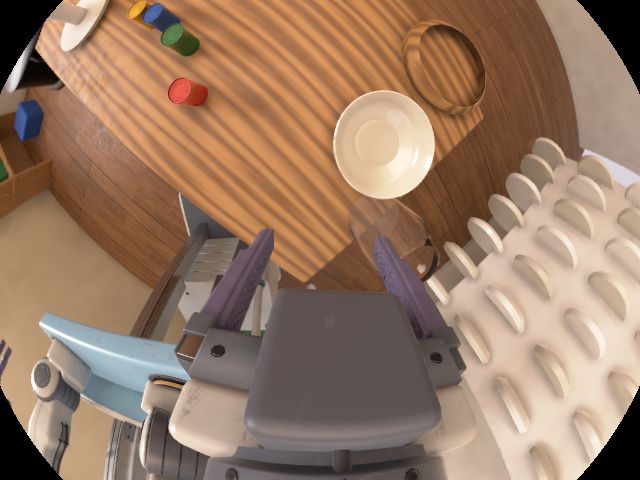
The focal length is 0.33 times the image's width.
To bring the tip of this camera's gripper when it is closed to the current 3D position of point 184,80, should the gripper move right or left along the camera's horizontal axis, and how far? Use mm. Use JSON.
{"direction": "left", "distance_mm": 274}

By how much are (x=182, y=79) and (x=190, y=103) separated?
6.4cm

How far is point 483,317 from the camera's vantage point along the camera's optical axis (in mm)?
742

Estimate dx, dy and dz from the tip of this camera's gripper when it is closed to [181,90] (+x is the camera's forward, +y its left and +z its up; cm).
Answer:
(11.5, 28.0, 30.0)

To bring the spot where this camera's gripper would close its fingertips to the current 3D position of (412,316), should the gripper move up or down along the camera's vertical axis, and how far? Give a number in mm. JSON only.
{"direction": "down", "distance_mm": 34}

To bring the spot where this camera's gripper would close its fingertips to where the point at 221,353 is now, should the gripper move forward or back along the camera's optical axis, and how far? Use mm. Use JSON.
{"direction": "back", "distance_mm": 118}

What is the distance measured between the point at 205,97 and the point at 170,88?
0.333ft

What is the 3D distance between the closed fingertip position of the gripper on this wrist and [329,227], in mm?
433

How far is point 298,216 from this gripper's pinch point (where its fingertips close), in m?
0.411

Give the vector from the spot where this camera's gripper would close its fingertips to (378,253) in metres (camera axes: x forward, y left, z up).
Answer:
(-0.016, -0.040, -0.008)

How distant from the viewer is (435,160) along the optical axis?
53.4 cm

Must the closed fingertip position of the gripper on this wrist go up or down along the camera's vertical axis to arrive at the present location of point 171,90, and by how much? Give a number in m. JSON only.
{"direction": "up", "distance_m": 0.305}

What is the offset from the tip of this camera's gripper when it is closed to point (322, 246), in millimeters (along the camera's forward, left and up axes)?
(460, -4, -18)

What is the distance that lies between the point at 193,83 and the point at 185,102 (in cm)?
4.4

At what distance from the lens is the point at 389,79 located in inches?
16.07

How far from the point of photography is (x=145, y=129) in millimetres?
371

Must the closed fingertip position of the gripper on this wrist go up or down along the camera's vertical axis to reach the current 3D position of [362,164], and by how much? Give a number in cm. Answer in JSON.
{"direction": "up", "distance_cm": 19.4}

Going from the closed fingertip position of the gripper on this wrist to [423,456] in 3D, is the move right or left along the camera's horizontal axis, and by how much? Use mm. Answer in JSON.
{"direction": "right", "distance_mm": 18}

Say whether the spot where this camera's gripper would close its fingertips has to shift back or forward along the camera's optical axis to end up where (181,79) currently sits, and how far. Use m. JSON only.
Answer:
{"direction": "forward", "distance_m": 0.104}

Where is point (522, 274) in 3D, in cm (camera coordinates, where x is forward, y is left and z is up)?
(67.6, -97.1, -16.5)
